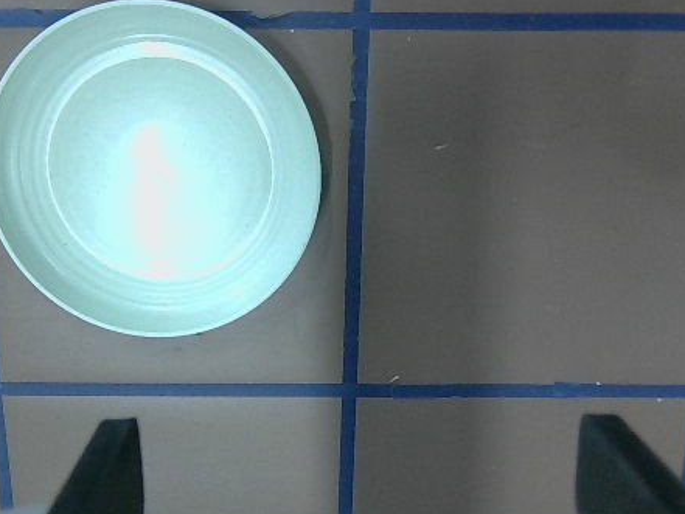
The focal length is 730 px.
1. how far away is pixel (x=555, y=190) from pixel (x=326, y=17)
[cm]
17.6 cm
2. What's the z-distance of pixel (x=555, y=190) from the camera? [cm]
45.9 cm
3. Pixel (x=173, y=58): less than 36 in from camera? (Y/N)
Y
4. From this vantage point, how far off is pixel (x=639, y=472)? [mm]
122 mm
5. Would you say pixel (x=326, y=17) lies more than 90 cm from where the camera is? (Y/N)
N
